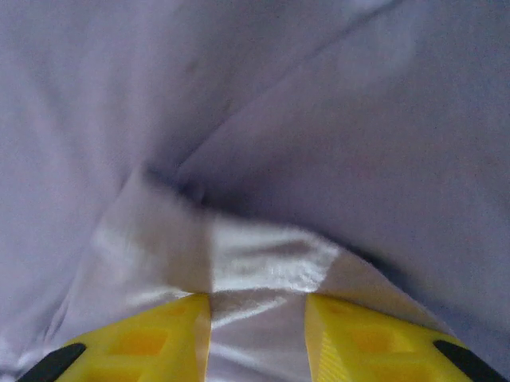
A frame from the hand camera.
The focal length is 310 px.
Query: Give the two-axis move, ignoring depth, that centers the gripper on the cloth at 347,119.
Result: 19 mm right; 57 mm up
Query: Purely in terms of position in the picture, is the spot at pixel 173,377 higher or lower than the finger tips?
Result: lower
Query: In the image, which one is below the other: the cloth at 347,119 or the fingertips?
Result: the fingertips
